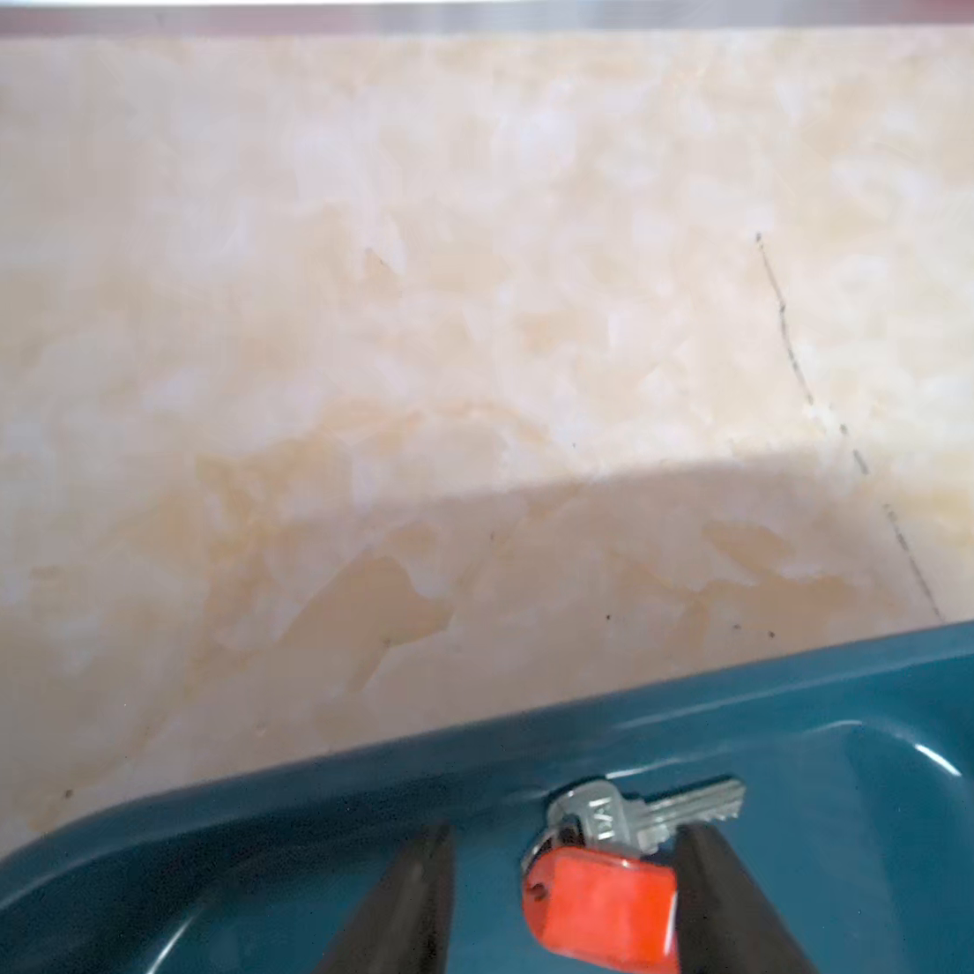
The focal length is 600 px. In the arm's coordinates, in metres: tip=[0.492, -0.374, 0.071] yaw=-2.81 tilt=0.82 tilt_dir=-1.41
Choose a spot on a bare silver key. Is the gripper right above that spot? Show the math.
Bare silver key: at (628, 824)
Spot straight below the gripper: (518, 819)
Offset right in the picture: about 0.027 m
Offset up in the picture: about -0.002 m
Picture right, in the arm's axes = (cos(yaw), sin(yaw)) = (cos(-2.81), sin(-2.81)) = (-0.946, -0.326)
Picture up, in the arm's axes = (-sin(yaw), cos(yaw)) = (0.326, -0.946)
Move = offset right * picture right + offset up * picture up = 0.027 * (-0.946, -0.326) + (-0.002) * (0.326, -0.946) = (-0.026, -0.007) m
Goal = tip + move = (0.492, -0.374) + (-0.026, -0.007) = (0.466, -0.381) m
Length of the move = sqrt((-0.026)^2 + (-0.007)^2) = 0.027 m
Lined up (within 0.02 m)? 0.027 >= 0.02, so no
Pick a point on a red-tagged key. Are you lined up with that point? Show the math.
Red-tagged key: at (598, 897)
Spot straight below the gripper: (518, 819)
Offset right in the picture: about 0.018 m
Offset up in the picture: about -0.016 m
Picture right, in the arm's axes = (cos(yaw), sin(yaw)) = (cos(-2.81), sin(-2.81)) = (-0.946, -0.326)
Picture up, in the arm's axes = (-sin(yaw), cos(yaw)) = (0.326, -0.946)
Move = offset right * picture right + offset up * picture up = 0.018 * (-0.946, -0.326) + (-0.016) * (0.326, -0.946) = (-0.022, 0.009) m
Goal = tip + move = (0.492, -0.374) + (-0.022, 0.009) = (0.470, -0.365) m
Length of the move = sqrt((-0.022)^2 + 0.009^2) = 0.024 m
Lined up (within 0.02 m)? 0.024 >= 0.02, so no
